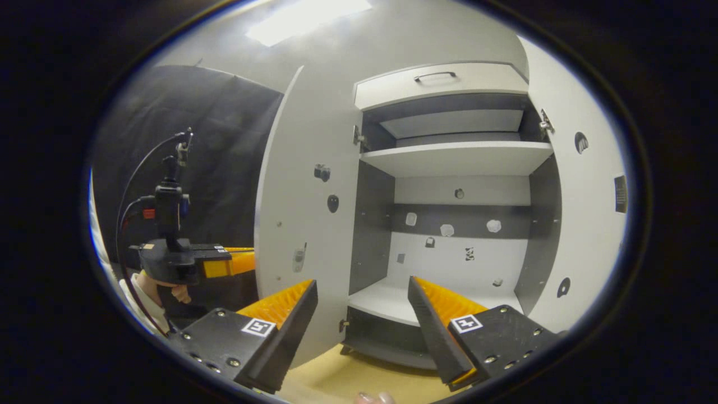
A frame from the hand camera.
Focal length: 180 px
what depth is point column 249, row 212 at
I need it in centimetres. Number only.
Answer: 64.8
what depth is the bare white shelves at column 454, row 160 at
I need it in centimetres. Number only.
Answer: 39.7
what depth is the pale grey double-door shoe cabinet at column 449, row 224 at
I need it in centimetres. Number only.
Answer: 57.9
what depth is point column 301, row 298 at
I need it in centimetres. Number only.
Answer: 11.1
what depth is point column 423, row 106 at
I need it in centimetres. Number only.
Answer: 38.7
what depth is point column 495, row 303 at
I need it in centimetres. Number only.
Answer: 35.2
depth from camera for point column 497, row 295
I need it in centimetres. Number only.
Answer: 41.0
